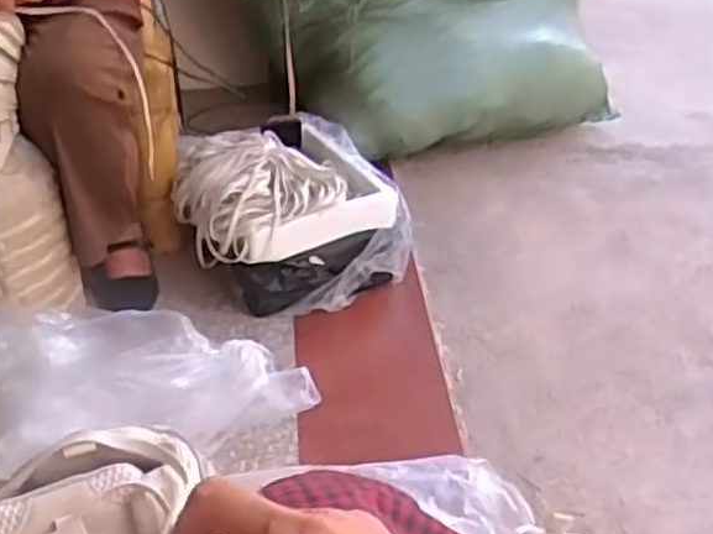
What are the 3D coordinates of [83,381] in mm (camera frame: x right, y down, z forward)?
(-318, 131, 931)

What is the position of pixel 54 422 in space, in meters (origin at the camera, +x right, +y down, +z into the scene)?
(-0.346, 0.176, 0.907)

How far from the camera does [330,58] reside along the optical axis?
1637 millimetres

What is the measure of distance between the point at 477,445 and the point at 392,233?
0.38m

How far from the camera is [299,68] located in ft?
5.52

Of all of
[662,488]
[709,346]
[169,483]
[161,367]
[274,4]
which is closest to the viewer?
[169,483]

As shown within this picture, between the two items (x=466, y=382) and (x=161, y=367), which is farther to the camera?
(x=466, y=382)

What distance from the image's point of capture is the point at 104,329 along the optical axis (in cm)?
105.4

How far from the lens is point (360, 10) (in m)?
1.57

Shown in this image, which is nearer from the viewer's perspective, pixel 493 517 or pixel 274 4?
pixel 493 517

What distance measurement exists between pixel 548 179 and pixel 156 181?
0.81 meters

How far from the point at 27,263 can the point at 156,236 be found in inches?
14.57

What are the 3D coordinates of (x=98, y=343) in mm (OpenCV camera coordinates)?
(-329, 95, 1025)

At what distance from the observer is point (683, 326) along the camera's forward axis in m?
1.42

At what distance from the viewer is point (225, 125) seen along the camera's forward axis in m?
1.97

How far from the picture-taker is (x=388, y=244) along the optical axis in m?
1.33

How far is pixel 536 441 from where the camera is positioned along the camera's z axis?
1122 millimetres

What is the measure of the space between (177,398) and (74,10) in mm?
574

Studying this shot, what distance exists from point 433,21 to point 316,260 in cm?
61.2

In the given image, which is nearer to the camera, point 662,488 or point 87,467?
point 87,467

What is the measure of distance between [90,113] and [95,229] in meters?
0.18

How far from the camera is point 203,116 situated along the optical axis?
77.88 inches

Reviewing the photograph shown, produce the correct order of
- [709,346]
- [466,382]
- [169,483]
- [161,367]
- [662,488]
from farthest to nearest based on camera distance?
[709,346] → [466,382] → [662,488] → [161,367] → [169,483]
